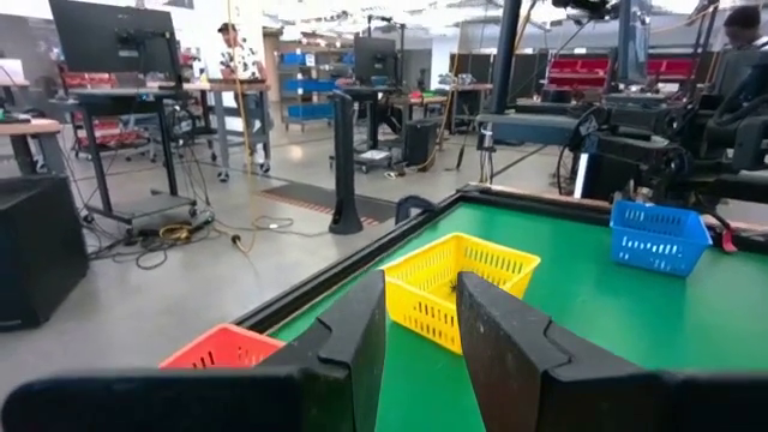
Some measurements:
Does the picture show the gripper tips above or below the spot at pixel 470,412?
above
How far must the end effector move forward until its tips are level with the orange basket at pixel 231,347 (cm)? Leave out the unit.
14
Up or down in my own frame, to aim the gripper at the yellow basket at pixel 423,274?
down
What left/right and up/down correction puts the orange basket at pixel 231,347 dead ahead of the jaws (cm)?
left 13, down 13
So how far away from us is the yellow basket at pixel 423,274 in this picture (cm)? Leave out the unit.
44
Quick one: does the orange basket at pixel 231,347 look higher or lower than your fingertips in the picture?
lower
